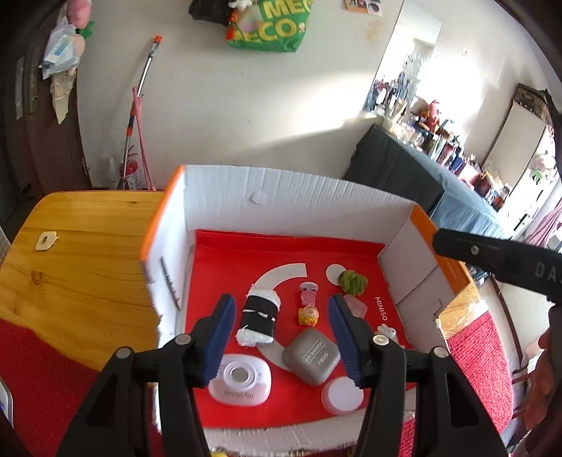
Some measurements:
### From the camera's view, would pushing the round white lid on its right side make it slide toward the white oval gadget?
yes

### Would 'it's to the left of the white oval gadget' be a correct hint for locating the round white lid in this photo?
no

